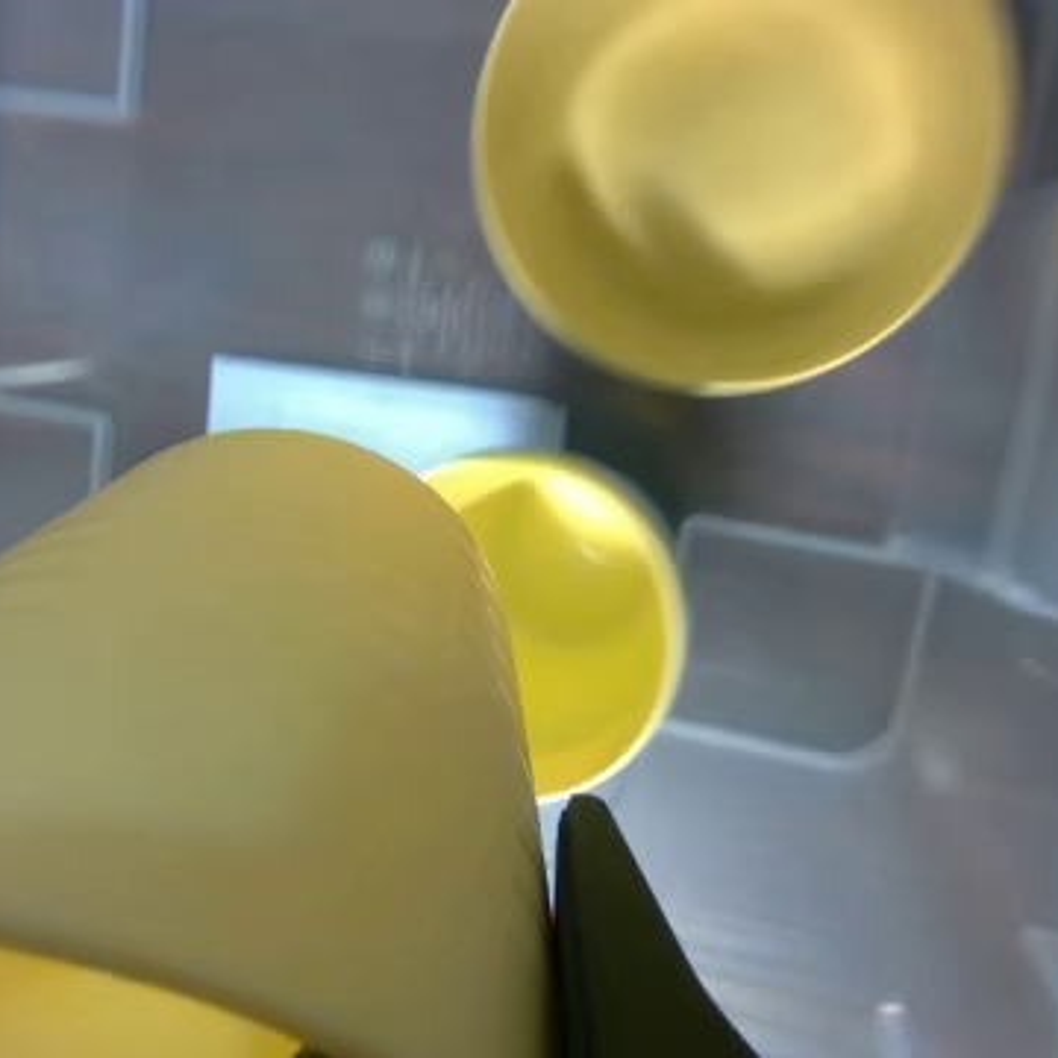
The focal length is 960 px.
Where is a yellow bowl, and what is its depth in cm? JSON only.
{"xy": [742, 151], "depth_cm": 26.7}
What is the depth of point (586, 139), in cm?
27.0
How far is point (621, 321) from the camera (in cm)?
25.5
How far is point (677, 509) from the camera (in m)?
0.301
